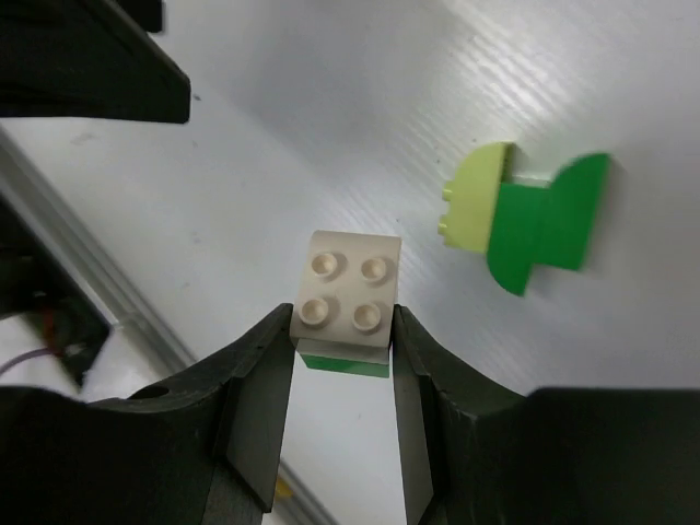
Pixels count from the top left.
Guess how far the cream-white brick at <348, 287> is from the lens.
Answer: 5.4 in
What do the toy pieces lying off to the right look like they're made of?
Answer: Plastic
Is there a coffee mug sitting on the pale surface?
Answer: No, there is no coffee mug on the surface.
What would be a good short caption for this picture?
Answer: Gripper holding a toy brick
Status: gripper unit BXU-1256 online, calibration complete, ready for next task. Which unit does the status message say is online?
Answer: BXU-1256
